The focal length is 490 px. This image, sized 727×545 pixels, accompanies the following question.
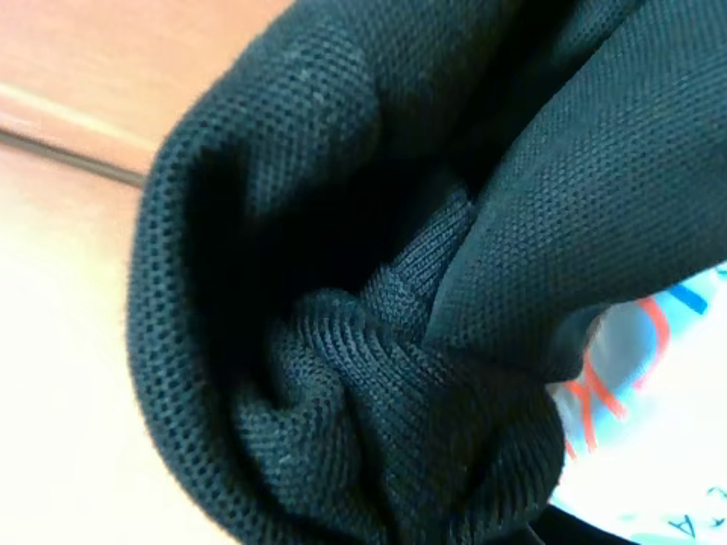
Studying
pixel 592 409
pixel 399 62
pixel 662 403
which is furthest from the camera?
pixel 592 409

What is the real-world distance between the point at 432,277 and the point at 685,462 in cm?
24.3

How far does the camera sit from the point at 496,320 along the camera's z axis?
7.0 centimetres

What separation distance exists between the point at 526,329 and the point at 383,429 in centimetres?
2.5

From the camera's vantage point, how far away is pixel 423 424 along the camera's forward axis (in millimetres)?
67

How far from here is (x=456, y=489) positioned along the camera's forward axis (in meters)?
0.064

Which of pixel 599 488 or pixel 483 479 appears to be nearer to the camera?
pixel 483 479

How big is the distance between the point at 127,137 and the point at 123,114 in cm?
2.2

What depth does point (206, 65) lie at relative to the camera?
0.242 m

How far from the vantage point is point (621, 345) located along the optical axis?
0.255 m

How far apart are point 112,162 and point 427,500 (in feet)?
1.145

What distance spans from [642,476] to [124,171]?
0.383 m

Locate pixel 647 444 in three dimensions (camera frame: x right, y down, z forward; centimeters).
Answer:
(14.9, 9.1, 24.5)

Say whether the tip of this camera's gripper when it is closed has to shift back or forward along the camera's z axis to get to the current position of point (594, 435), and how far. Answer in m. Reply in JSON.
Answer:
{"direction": "forward", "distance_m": 0.169}

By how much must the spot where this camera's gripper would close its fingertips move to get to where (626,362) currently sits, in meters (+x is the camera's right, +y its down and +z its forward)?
(0.134, 0.014, 0.157)

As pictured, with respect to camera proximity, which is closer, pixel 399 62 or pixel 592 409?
pixel 399 62

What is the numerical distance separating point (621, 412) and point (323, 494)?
24.0cm

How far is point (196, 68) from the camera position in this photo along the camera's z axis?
0.246 metres

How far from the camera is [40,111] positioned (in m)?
0.298

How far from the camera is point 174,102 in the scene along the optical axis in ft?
0.882

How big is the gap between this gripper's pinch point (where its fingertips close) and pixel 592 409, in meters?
0.211

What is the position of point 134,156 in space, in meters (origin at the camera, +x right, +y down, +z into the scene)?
(-0.146, -0.074, 0.328)

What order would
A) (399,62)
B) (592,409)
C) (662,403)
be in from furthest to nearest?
1. (592,409)
2. (662,403)
3. (399,62)

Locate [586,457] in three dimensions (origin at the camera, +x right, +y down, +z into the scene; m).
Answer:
(0.128, 0.107, 0.271)

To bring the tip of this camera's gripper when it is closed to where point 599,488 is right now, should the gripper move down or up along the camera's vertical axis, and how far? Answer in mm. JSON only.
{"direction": "down", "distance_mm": 89}

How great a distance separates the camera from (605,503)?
0.267 meters

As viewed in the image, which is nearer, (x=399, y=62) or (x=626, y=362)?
(x=399, y=62)
